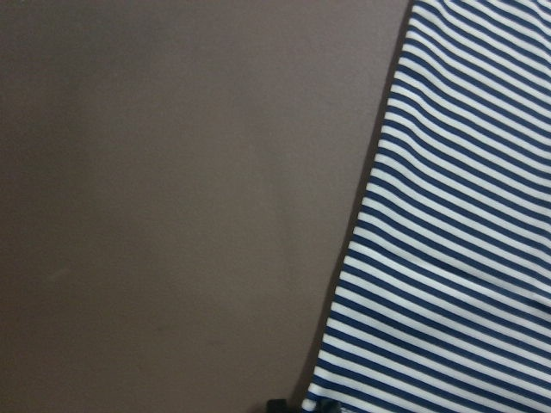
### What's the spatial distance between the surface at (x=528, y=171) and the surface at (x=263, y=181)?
~5.3 inches

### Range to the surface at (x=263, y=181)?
~6.6 inches

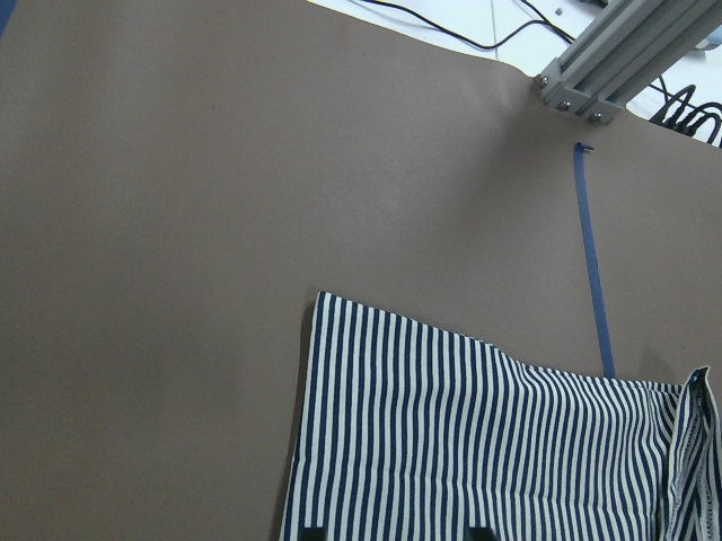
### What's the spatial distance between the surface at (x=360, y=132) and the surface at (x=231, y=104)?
~3.3 inches

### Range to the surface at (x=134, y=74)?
~12.1 inches

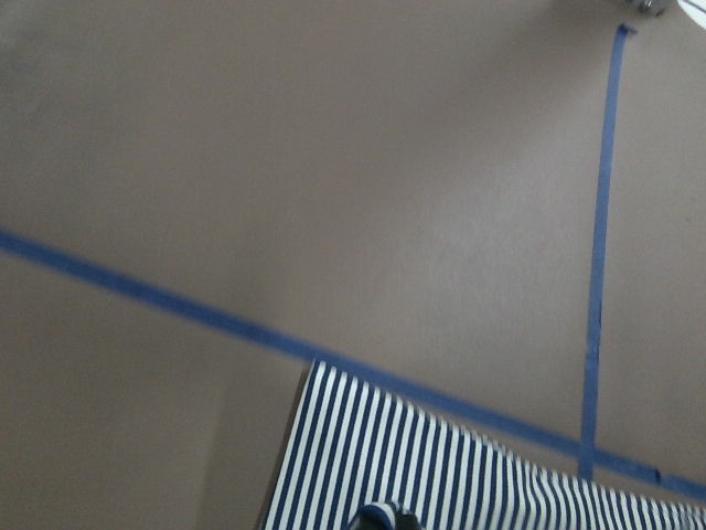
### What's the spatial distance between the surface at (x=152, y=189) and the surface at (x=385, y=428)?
~7.2 inches

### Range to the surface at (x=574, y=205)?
~14.1 inches

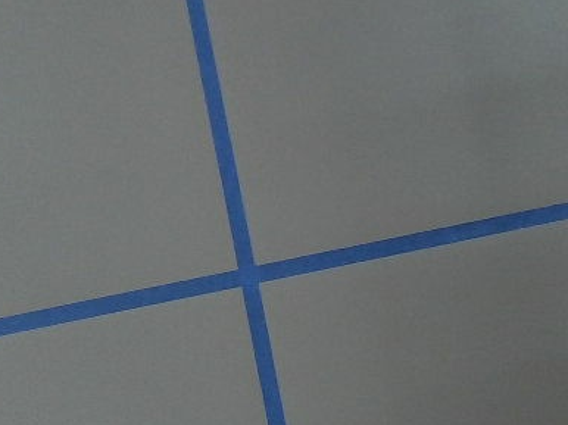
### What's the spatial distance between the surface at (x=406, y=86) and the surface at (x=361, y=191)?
~2.7 inches

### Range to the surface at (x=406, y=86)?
~16.0 inches

